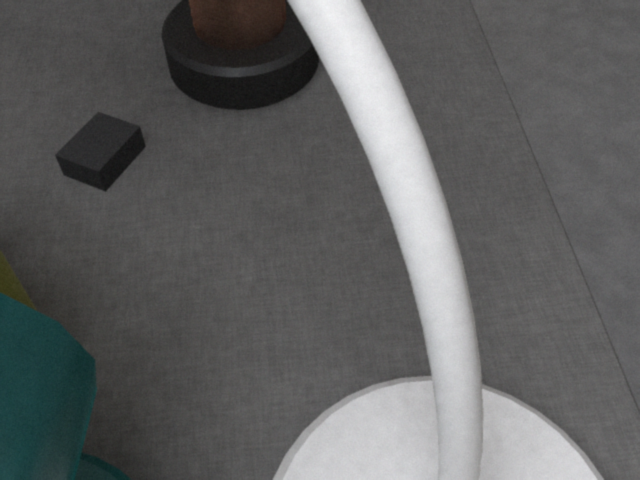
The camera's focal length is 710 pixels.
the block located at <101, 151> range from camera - 43 cm
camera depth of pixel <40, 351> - 19 cm
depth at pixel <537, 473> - 31 cm
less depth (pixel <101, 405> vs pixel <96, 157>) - pixel <101, 405>
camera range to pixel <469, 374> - 19 cm
